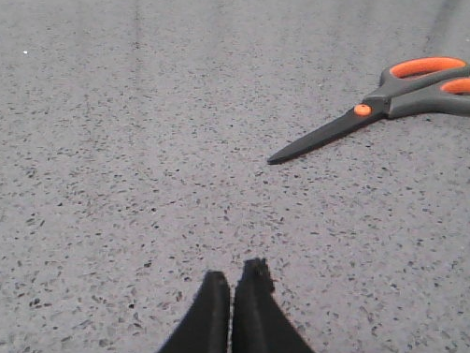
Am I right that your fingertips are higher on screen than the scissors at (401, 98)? no
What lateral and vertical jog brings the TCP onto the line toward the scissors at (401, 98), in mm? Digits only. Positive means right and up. [+111, +12]
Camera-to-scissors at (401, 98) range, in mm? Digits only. 298
